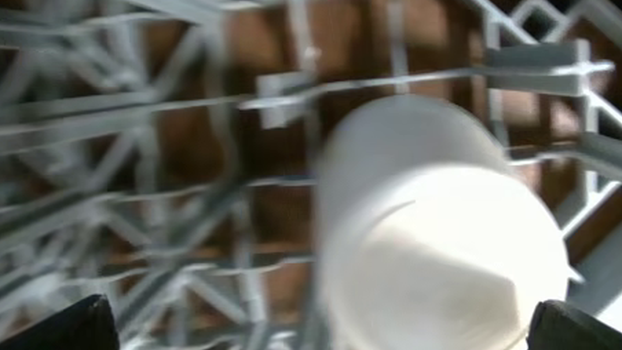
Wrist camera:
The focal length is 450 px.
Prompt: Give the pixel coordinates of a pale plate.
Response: No pale plate visible.

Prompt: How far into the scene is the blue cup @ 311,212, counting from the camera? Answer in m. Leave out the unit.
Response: Blue cup not found.

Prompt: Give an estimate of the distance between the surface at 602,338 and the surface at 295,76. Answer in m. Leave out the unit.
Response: 0.145

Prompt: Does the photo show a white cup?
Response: Yes.

